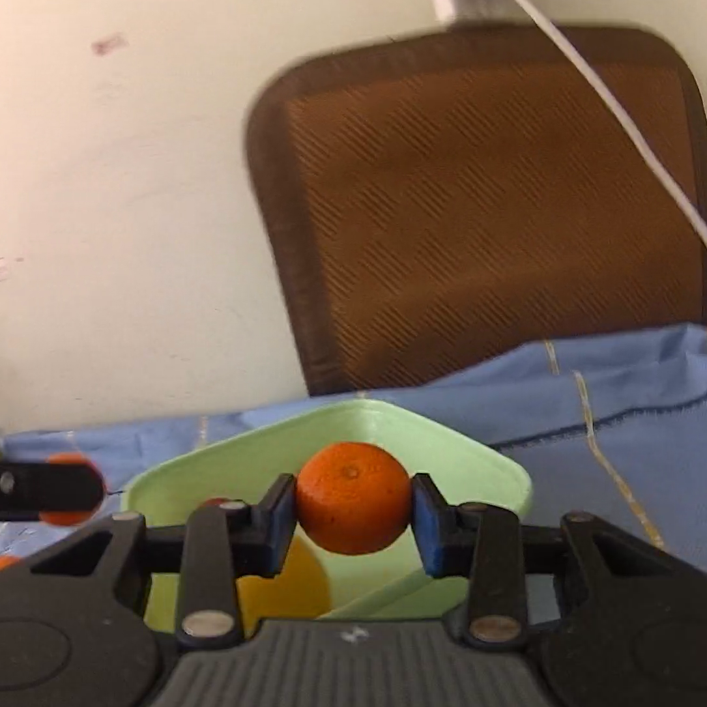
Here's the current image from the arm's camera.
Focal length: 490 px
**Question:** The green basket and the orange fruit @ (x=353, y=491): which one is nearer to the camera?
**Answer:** orange fruit

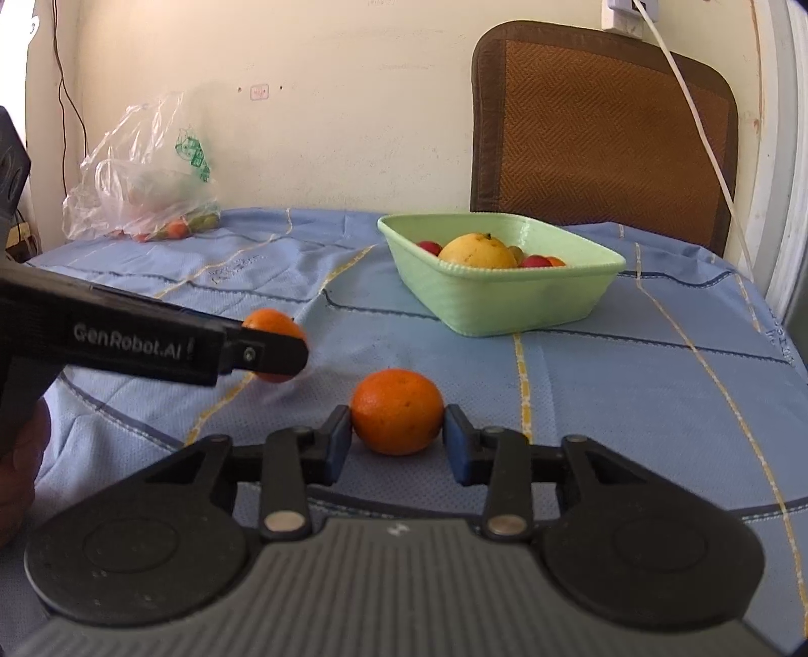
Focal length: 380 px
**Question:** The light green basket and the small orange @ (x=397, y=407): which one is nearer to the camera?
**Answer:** small orange

